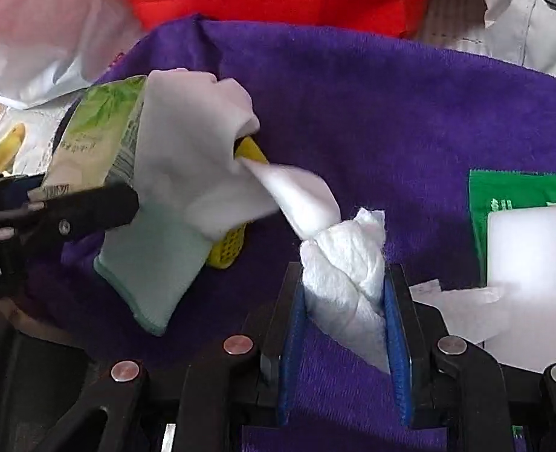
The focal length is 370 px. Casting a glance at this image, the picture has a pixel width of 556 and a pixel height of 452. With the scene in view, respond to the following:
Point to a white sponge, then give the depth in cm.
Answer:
(549,270), 10.5 cm

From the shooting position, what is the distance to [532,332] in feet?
0.336

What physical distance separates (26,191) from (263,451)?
6.73 inches

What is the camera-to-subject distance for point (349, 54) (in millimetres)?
185

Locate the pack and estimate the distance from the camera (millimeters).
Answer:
(96, 137), 162 millimeters

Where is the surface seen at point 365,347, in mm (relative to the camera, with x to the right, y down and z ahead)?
(27, 40, 113)

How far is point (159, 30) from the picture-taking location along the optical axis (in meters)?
0.242

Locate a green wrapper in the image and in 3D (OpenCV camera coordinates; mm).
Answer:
(519,192), at (114, -14, 149)

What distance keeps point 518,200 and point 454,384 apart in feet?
0.397

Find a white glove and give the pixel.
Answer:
[197,154]

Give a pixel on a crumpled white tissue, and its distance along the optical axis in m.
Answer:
(347,275), 0.118 m

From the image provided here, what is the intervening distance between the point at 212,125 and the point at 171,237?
0.178 feet

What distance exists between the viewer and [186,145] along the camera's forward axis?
0.158 meters

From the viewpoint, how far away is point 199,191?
0.165m

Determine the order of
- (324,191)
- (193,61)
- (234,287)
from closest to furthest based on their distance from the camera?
(324,191) → (234,287) → (193,61)

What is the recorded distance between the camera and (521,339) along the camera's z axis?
0.104 meters

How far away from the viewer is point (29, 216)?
0.379 feet

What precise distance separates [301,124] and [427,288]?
0.121m

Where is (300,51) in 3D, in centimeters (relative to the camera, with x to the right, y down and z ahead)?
(1.0, -10.1, 20.0)

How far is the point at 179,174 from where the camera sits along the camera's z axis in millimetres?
163

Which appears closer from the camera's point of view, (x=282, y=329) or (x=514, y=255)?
(x=282, y=329)

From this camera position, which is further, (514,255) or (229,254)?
(229,254)
